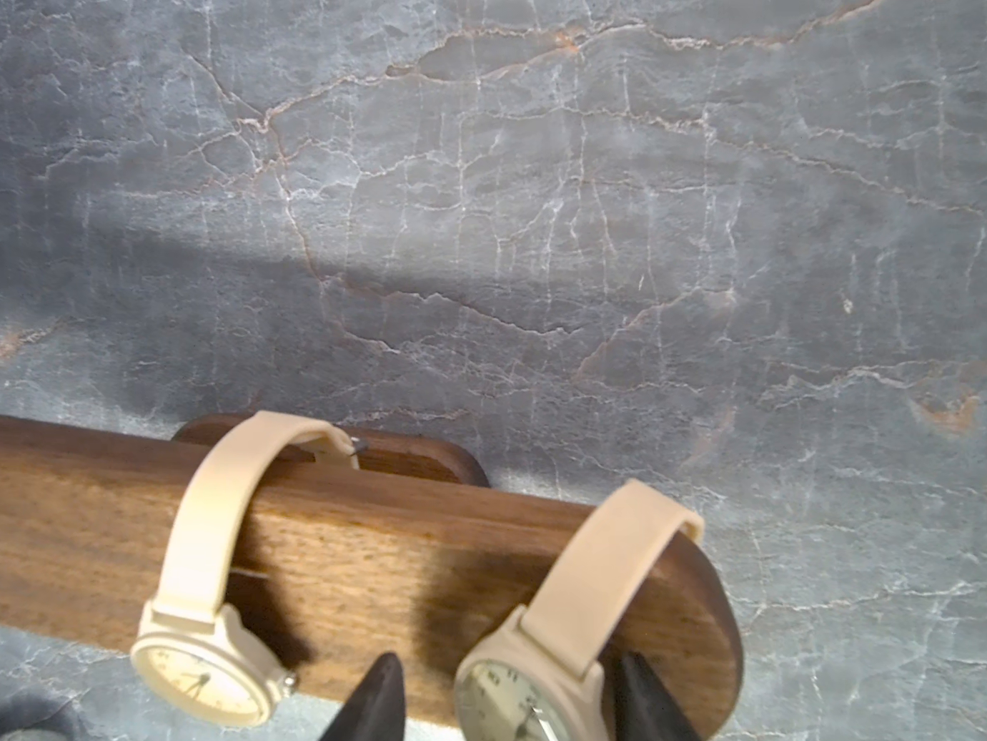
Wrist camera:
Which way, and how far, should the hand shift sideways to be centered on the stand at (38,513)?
4 in to the left.
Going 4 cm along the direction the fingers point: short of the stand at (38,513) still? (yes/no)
No.
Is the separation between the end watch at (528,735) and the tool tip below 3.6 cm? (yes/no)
Yes.
